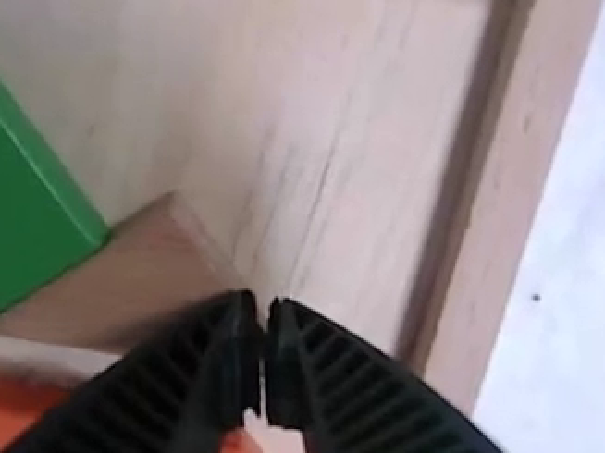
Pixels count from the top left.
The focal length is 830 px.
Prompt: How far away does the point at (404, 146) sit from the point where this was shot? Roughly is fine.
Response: 121 mm

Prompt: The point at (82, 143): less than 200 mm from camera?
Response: yep

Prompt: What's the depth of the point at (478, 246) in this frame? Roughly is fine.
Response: 121 mm

